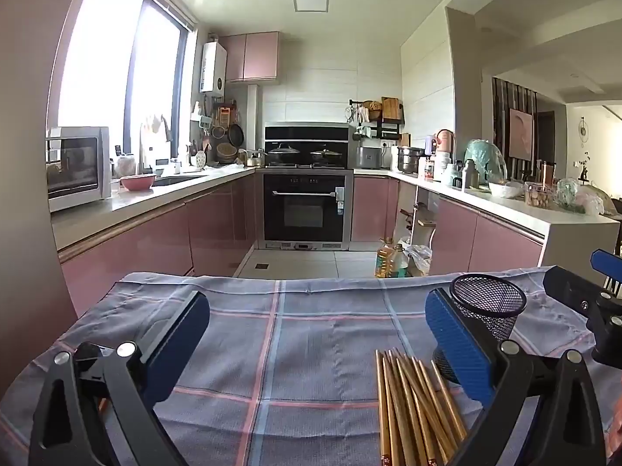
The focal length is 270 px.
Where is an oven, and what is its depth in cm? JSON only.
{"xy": [303, 206], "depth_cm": 250.7}
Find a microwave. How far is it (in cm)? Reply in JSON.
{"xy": [88, 181], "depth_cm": 61.5}
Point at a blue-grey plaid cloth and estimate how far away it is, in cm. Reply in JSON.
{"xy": [269, 410], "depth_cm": 19.4}
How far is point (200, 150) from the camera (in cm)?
229.7
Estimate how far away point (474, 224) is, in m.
1.020
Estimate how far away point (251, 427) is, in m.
0.173
